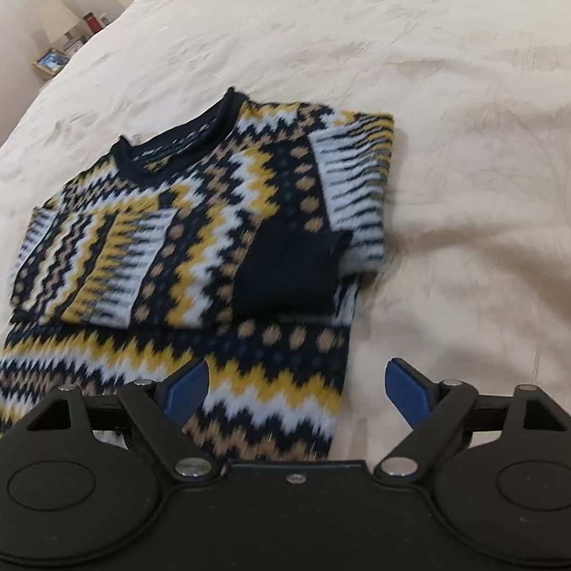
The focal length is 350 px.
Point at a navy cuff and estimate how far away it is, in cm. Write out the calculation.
Position in the image: (289, 268)
Edges: (279, 318), (298, 229)
Size in the image = √((298 − 279)² + (318 − 229)²) = 91 px
Real size ≈ 5.5 cm
Depth = focal length × real size / size in the image = 350 × 5.5 / 91 = 21.2 cm
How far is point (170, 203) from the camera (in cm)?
26.2
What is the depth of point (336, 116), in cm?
24.6
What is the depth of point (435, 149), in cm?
20.9
